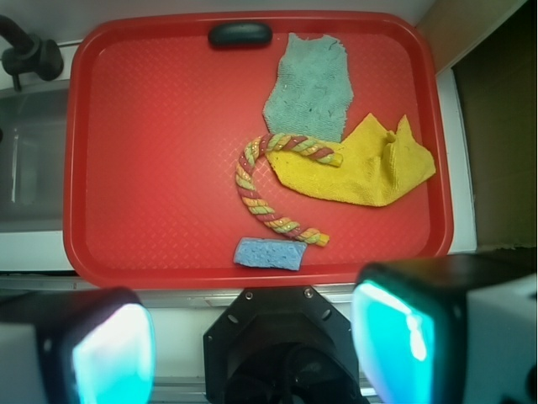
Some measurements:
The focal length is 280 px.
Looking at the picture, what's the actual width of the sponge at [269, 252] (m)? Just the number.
0.027
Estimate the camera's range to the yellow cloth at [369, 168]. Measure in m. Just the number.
0.278
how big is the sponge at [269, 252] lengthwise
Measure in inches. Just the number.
2.5
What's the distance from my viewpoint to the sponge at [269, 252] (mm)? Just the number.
264
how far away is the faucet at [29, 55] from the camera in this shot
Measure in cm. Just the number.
26.9
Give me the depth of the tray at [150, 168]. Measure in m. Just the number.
0.289
